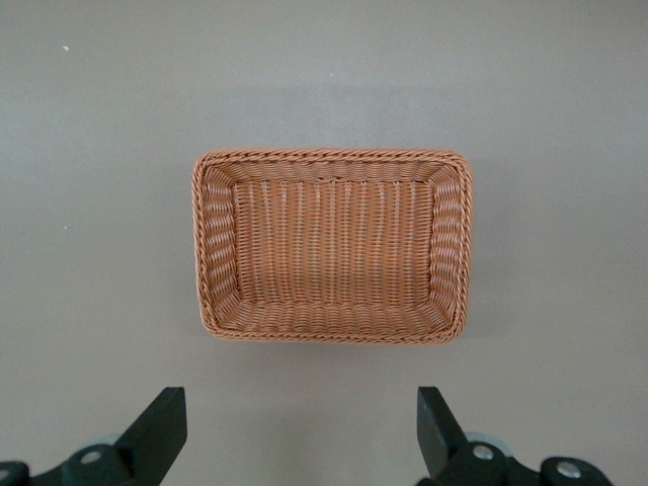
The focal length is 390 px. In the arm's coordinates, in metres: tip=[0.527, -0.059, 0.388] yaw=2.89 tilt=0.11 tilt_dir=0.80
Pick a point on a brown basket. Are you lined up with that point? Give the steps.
Brown basket: pixel (334, 245)
Spot straight below the gripper: (335, 240)
Offset right in the image ~ -0.001 m
Offset up in the image ~ -0.008 m
Image right, in the arm's axes = (cos(yaw), sin(yaw)) = (cos(2.89), sin(2.89)) = (-0.969, 0.249)
Image up, in the arm's axes = (-sin(yaw), cos(yaw)) = (-0.249, -0.969)
Move = offset right * image right + offset up * image up = -0.001 * (-0.969, 0.249) + (-0.008) * (-0.249, -0.969) = (0.003, 0.008) m
Goal = tip + move = (0.527, -0.059) + (0.003, 0.008) = (0.530, -0.051) m
Distance to move = sqrt(0.003**2 + 0.008**2) = 0.009 m
Lined up (within 0.02 m)? 0.009 < 0.02, so yes
